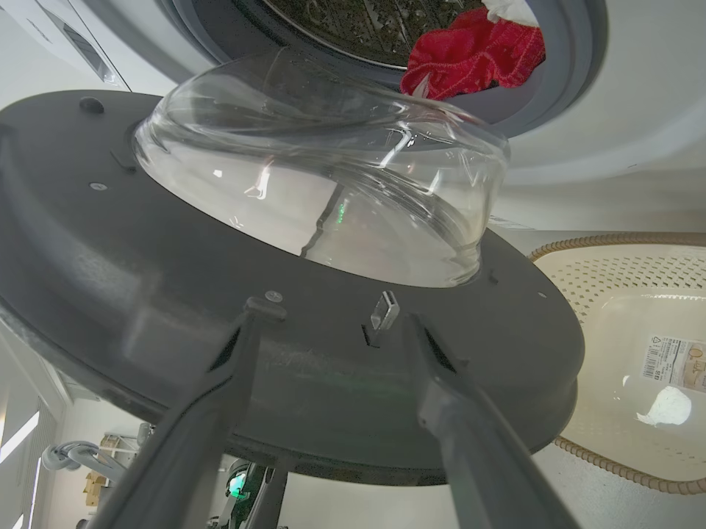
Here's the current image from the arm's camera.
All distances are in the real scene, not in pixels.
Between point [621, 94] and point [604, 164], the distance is 11 cm.
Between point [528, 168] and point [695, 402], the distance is 35 cm.
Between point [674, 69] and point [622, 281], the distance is 31 cm.
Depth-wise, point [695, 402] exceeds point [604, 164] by 9 cm.
